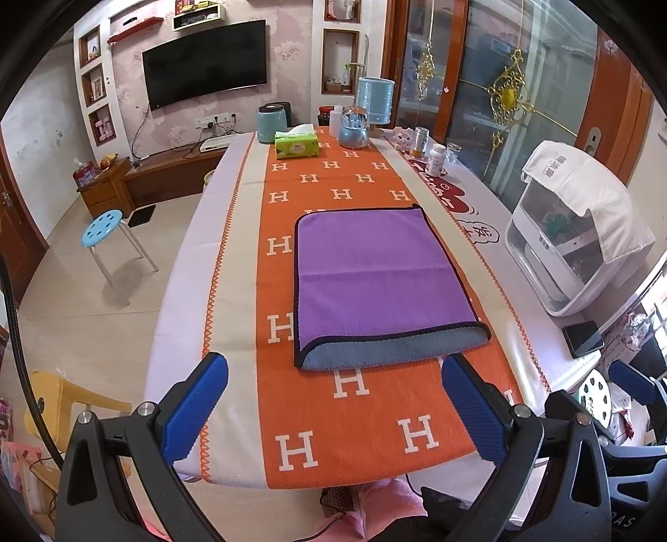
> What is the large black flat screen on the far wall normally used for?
Watching programmes and videos
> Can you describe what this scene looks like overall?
This is a room in a home, seen over a long table with a patterned cover and a cloth laid flat on it. Various containers stand towards the far end of the table, and a television hangs on the wall beyond. Two gripper arms with blue pads reach in from the bottom of the view.
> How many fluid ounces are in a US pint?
16 fluid ounces
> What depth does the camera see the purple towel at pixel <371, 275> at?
0.426m
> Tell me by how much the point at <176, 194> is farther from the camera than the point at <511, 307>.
1.500m
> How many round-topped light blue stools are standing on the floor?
One
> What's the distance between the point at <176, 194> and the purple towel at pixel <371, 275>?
2.214m
